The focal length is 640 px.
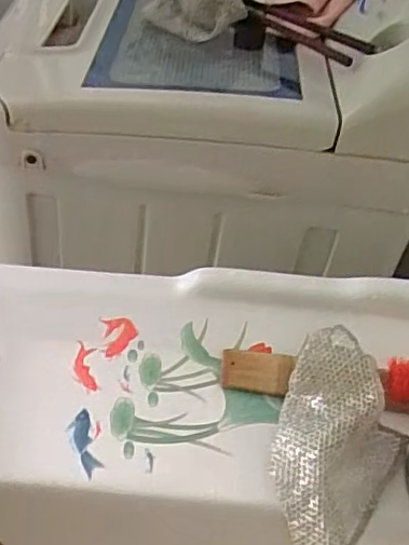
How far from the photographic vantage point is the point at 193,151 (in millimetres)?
546

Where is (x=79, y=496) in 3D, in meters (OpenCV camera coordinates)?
(-0.078, 0.140, 0.384)

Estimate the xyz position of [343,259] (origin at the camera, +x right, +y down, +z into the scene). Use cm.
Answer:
(13.5, -1.2, 63.2)

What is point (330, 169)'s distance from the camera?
542 millimetres

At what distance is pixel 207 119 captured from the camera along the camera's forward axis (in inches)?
20.92

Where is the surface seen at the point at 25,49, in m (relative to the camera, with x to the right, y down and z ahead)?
(-0.170, -0.212, 0.606)

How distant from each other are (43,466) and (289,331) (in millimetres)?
206

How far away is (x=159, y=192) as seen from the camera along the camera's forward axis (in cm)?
56.9

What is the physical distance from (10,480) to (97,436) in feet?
0.203

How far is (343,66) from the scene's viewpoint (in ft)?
1.846

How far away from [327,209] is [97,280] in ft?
0.690

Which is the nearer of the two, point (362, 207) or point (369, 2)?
point (362, 207)

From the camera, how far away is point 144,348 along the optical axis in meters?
0.471

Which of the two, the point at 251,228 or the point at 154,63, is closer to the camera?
the point at 251,228

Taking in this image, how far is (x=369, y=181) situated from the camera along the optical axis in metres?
0.543

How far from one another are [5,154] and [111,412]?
271mm

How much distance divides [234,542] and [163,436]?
8.0cm

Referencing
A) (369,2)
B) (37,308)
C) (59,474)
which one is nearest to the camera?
(59,474)

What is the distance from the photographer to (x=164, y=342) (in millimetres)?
475

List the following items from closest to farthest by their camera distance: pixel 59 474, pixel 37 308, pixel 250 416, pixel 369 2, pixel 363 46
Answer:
pixel 59 474 < pixel 250 416 < pixel 37 308 < pixel 363 46 < pixel 369 2

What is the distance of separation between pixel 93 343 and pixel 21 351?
53 millimetres

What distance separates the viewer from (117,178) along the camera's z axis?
1.844ft

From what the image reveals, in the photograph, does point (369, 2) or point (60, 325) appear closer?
point (60, 325)
